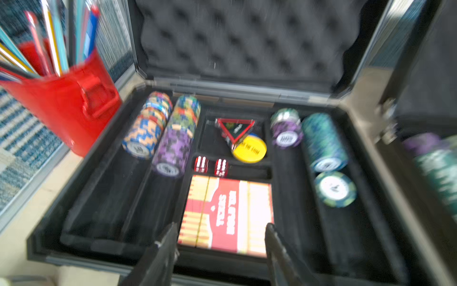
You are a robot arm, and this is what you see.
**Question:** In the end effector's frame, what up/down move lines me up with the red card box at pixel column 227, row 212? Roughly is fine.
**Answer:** down by 0.05 m

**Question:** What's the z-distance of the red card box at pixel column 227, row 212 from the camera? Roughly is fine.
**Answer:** ~0.16 m

